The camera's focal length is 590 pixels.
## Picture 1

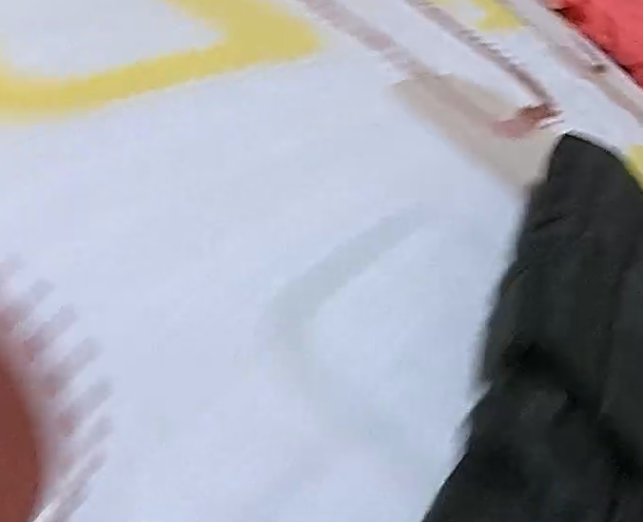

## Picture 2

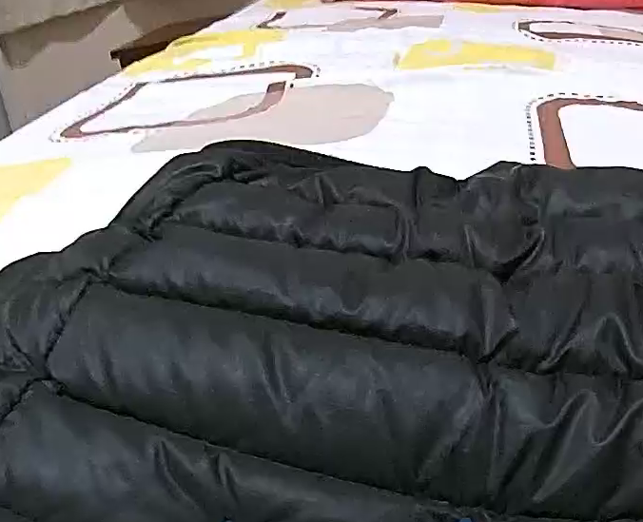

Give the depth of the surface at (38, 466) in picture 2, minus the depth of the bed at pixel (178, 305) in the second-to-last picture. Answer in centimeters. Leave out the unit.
-5.8
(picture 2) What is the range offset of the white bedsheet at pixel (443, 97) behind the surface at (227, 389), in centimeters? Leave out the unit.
37.3
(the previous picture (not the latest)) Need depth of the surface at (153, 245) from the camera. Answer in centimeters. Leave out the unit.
19.7
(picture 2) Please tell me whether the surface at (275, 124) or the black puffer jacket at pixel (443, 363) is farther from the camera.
surface at (275, 124)
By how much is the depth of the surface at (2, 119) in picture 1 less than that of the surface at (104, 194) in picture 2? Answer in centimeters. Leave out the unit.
18.4
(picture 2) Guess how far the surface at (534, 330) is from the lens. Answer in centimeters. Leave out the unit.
13.4
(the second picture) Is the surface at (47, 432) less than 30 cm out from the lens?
Yes.
